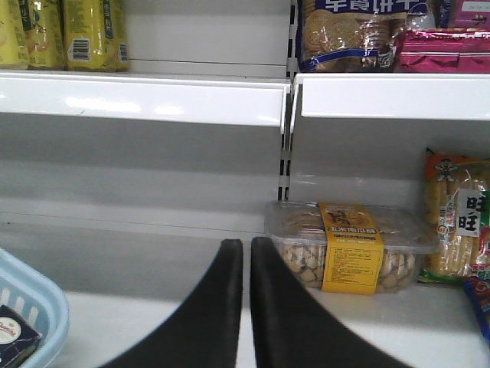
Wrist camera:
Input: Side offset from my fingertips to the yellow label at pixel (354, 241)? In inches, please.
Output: Right: 5.9 in.
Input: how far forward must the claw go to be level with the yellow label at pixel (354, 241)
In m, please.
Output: About 0.334 m.
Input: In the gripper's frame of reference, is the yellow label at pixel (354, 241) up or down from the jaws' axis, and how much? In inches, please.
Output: Down: 7.7 in.
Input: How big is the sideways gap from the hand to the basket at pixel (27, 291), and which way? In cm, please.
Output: Left: 19.3 cm.
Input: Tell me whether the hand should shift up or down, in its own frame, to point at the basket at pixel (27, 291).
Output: Down.
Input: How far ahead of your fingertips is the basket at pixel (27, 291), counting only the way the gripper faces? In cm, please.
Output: About 18.4 cm.
